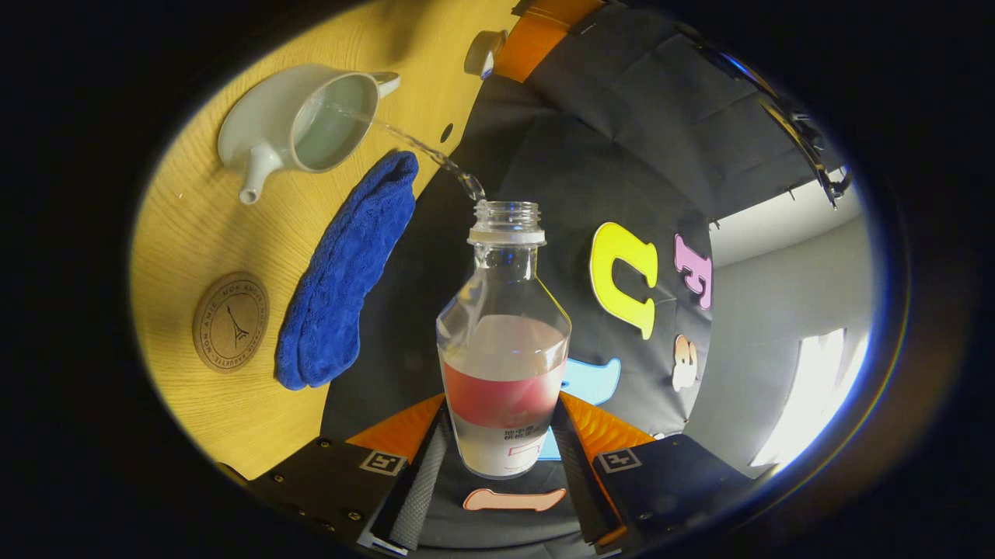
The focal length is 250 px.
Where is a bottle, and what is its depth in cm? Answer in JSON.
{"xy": [502, 323], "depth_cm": 9.3}
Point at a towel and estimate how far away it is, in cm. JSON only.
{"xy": [319, 331], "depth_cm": 21.2}
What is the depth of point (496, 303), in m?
0.096
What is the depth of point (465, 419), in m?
0.105
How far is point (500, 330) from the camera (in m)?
0.092
